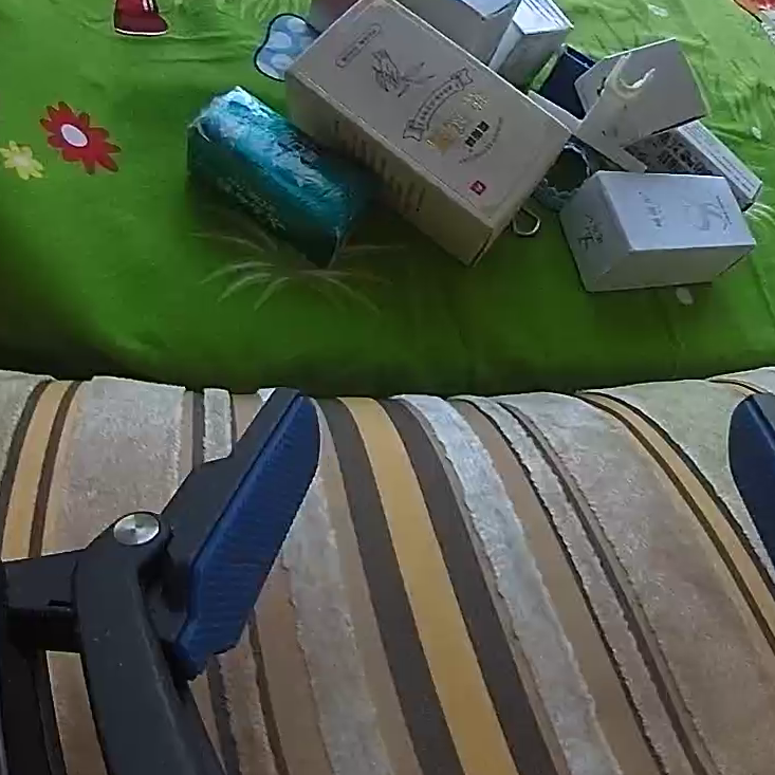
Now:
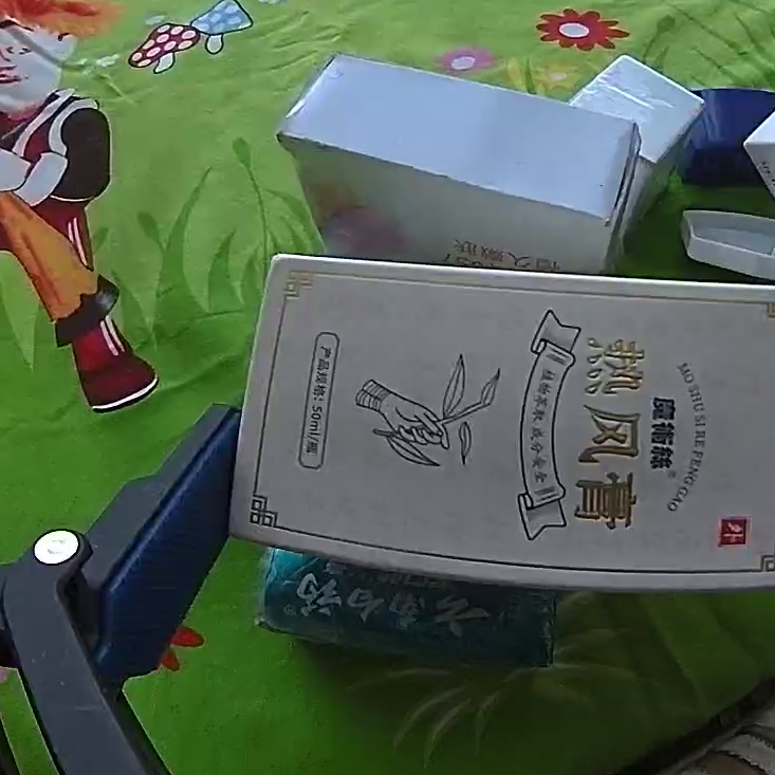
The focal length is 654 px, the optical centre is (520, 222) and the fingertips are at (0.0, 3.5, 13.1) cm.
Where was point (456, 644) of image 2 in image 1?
[293, 192]
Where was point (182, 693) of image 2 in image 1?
[83, 187]
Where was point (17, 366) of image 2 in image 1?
out of view
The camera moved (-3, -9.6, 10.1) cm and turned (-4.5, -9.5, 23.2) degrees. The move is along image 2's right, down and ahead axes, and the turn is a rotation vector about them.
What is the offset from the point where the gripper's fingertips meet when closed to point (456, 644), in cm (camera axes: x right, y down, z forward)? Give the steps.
In image 1: (293, 192)
Lens distortion: too large to triangulate
Estimated depth: about 12.5 cm
Right of the camera: about -1.5 cm
Down from the camera: about 9.5 cm
Offset = (right, down, depth) - fingertips = (-1.5, 9.5, 12.5) - (0.0, 3.5, 13.1) = (-1.5, 6.0, -0.6) cm
Between the fingers? no
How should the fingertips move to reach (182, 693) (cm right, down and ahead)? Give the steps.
In image 1: (83, 187)
Lens distortion: too large to triangulate
Estimated depth: about 12.1 cm
Right of the camera: about -8.9 cm
Down from the camera: about 12.4 cm
Offset = (right, down, depth) - fingertips = (-8.9, 12.4, 12.1) - (0.0, 3.5, 13.1) = (-8.9, 8.9, -1.0) cm
Between the fingers? no
